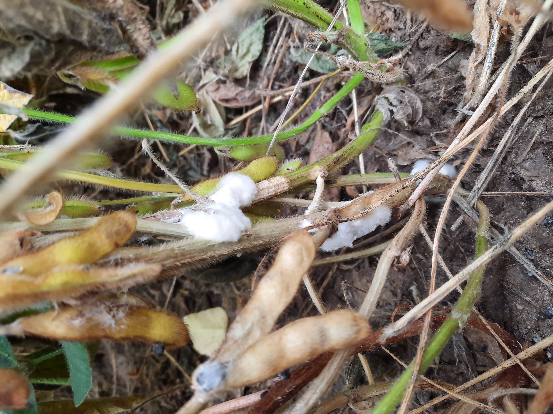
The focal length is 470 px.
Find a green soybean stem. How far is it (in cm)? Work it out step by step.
Pixel: (211, 142)
Edges: (31, 117), (358, 84)
Size in pixels = √((358 - 31)² + (117 - 84)²) = 329 px
True size ≈ 11.5 cm
Depth = focal length · true size / size in pixels = 470 · 11.5 / 329 = 16.4 cm
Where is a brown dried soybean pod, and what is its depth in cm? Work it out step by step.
Pixel: (296, 345)
Edges: (224, 381), (363, 318)
Size in pixels = √((363 - 224)² + (381 - 318)²) = 153 px
True size ≈ 3.6 cm
Depth = focal length · true size / size in pixels = 470 · 3.6 / 153 = 11.1 cm
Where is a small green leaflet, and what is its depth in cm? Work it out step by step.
Pixel: (78, 369)
Edges: (73, 341), (82, 402)
Size in pixels = √((82 - 73)² + (402 - 341)²) = 62 px
True size ≈ 1.9 cm
Depth = focal length · true size / size in pixels = 470 · 1.9 / 62 = 14.4 cm
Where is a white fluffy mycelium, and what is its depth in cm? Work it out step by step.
Pixel: (223, 211)
Edges: (196, 237), (253, 181)
Size in pixels = √((253 - 196)² + (237 - 181)²) = 80 px
True size ≈ 2.4 cm
Depth = focal length · true size / size in pixels = 470 · 2.4 / 80 = 14.1 cm
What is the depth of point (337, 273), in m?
0.184
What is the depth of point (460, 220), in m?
0.161
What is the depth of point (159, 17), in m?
0.238
